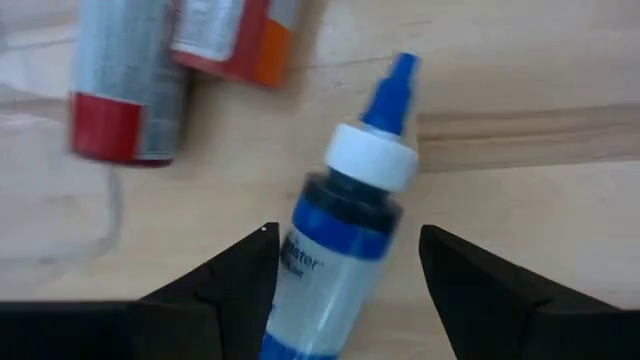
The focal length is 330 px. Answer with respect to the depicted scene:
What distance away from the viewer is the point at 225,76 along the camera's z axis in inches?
4.29

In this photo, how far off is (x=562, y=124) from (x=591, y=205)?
34mm

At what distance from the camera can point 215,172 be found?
142 mm

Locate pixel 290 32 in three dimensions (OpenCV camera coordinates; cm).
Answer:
(-1.2, -5.9, 12.8)

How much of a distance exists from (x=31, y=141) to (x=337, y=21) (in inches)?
5.97

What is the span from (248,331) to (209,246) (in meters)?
0.08

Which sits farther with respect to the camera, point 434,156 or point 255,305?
point 434,156

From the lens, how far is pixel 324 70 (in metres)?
0.13

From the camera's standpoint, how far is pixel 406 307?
140 mm

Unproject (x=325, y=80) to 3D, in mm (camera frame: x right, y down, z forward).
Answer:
(2, -40, 129)

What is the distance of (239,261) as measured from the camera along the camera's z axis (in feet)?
0.25

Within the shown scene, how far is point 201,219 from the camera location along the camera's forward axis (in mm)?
146

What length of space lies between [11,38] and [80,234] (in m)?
0.09

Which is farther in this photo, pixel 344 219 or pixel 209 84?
pixel 209 84

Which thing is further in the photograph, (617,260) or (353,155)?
(617,260)

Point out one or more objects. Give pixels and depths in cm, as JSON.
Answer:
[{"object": "blue-capped bottle", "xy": [351, 200], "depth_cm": 10.0}]

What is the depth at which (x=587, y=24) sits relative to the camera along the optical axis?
4.51 inches

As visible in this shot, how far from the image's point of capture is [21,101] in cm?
14.8
